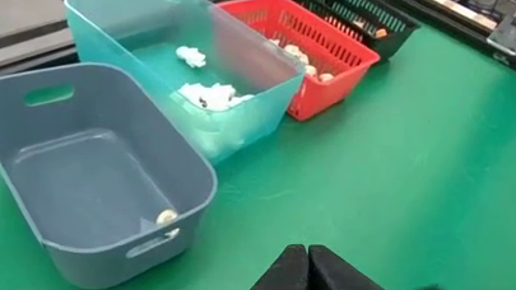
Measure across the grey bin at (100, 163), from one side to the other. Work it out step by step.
Actual size ≈ 11.3 cm
Edges: (18, 202), (168, 122)
Size in pixels = √((168 - 18)² + (202 - 122)²) = 170 px
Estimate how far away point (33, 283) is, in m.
0.24
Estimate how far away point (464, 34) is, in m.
0.68
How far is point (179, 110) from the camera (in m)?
0.30
